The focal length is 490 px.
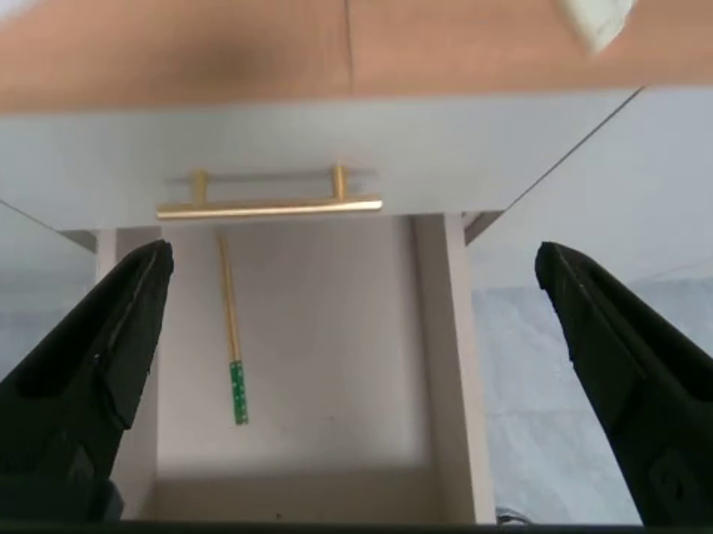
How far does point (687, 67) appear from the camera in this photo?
0.755 feet

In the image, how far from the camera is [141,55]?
0.205m

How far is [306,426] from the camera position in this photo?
539 mm

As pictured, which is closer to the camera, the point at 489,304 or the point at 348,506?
the point at 348,506

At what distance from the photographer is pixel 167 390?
0.529 metres

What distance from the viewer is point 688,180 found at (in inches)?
15.32

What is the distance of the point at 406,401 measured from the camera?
55.1 centimetres

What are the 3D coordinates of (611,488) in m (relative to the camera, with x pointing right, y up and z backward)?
(0.466, -0.408, -0.920)

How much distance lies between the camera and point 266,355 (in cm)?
54.4

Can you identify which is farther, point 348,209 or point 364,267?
point 364,267

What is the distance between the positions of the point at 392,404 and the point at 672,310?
690mm

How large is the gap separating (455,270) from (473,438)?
0.142 m

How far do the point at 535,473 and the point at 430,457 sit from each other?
0.480 metres

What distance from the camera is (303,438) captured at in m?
0.537

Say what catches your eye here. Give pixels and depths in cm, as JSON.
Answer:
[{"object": "brass handle", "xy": [269, 208], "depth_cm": 32.8}]

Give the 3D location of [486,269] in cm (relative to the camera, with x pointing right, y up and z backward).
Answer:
(18.0, -0.3, -69.2)

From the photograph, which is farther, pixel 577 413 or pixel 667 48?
pixel 577 413

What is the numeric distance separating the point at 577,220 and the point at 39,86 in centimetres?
43.9
